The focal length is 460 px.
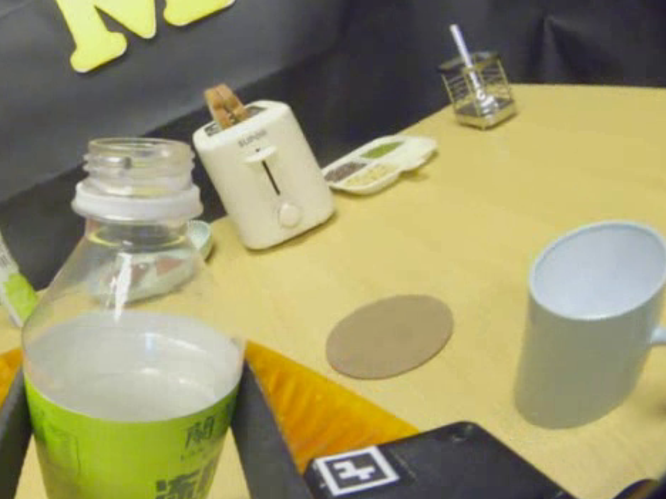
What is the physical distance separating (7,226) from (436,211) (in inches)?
27.30

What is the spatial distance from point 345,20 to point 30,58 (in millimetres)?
588

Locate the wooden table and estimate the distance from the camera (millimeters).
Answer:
[493,213], 442 millimeters

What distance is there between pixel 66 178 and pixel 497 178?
2.194ft

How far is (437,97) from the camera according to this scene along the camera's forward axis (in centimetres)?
87.0

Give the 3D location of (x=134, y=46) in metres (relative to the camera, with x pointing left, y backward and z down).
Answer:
(0.318, -0.650, -0.397)

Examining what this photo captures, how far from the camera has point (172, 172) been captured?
98 millimetres

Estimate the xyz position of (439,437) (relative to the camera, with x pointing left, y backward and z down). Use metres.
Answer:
(-0.029, -0.092, 0.047)

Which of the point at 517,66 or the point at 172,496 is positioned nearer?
the point at 172,496

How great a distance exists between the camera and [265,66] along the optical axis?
730 mm

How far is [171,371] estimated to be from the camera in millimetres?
98

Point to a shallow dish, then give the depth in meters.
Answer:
[379,164], 0.662 meters

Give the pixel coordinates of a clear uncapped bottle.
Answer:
(133,384)

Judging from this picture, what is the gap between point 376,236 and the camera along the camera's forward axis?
50.5 centimetres

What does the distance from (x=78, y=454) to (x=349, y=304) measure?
315mm

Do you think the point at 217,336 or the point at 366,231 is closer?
the point at 217,336

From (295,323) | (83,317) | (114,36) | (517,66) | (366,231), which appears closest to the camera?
(83,317)

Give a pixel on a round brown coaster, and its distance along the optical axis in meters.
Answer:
(389, 336), 0.340 meters

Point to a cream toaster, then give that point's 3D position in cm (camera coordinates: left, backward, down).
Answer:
[263, 172], at (7.6, -50.0, -9.8)

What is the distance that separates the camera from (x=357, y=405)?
11.5 cm

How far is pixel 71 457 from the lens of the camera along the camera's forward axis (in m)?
0.094

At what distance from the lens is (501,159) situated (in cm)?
55.0

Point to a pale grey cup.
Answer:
(589, 323)
